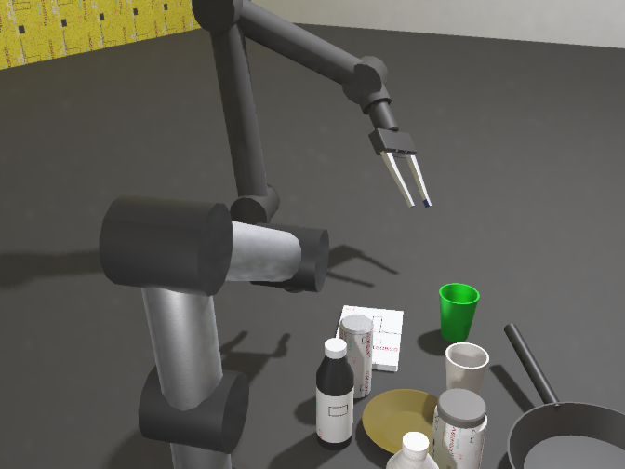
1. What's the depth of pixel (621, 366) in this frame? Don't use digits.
one hundred eight centimetres
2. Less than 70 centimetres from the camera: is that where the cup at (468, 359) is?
no
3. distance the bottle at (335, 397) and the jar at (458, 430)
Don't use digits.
eighteen centimetres
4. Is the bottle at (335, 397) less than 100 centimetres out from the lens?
yes
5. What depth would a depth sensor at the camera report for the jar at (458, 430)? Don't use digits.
seventy-seven centimetres
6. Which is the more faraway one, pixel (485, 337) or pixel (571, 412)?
pixel (485, 337)
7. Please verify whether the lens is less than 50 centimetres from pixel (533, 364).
no
